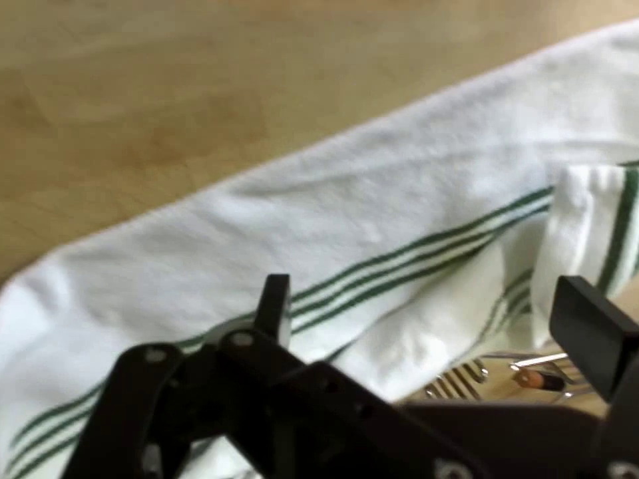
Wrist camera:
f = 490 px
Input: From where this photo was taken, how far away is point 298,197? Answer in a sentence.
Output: I'd say 216 mm.
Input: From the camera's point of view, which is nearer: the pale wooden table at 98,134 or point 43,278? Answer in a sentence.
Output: The closer one is the pale wooden table at 98,134.
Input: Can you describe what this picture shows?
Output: A white cloth with dark green stripes lies on a wooden surface, with some metal utensils beside it and a black gripper in the foreground.
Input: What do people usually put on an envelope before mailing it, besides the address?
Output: A postage stamp
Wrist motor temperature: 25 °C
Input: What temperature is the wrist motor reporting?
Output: The wrist motor is reporting 25 °C.
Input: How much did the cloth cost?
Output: The photo can't tell me that.
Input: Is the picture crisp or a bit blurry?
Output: A bit blurry
